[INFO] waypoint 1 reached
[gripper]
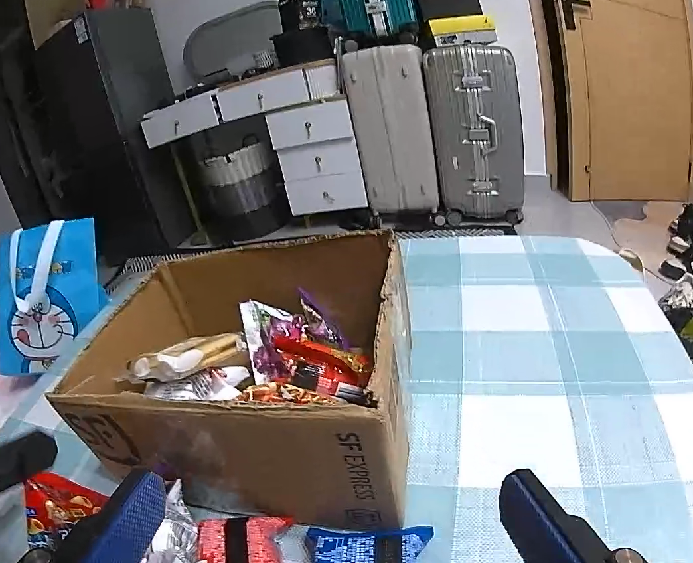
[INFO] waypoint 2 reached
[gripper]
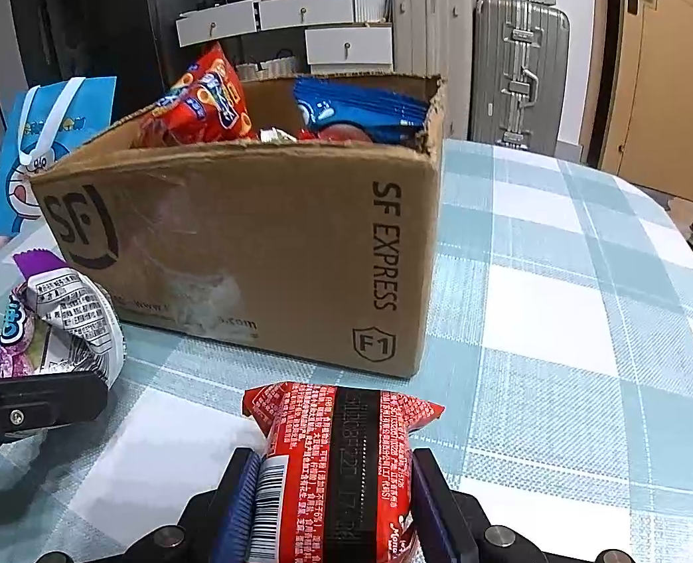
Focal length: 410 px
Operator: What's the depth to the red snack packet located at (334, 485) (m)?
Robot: 0.10 metres.
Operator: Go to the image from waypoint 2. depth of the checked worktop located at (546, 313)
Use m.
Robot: 0.22 metres.
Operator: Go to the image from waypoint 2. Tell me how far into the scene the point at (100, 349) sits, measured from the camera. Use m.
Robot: 0.14 metres.
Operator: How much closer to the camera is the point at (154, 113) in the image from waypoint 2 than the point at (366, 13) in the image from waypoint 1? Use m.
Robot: 1.15 metres.
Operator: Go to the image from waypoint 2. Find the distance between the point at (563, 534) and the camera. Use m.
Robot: 0.12 metres.
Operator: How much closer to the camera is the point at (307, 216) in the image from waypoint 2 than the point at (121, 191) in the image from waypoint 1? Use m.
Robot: 1.84 metres.
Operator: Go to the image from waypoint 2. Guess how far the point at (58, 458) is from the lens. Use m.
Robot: 0.15 metres.
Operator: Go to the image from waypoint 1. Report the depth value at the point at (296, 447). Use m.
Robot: 0.16 metres.
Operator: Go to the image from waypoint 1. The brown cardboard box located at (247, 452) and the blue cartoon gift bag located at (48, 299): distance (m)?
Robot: 0.56 metres.
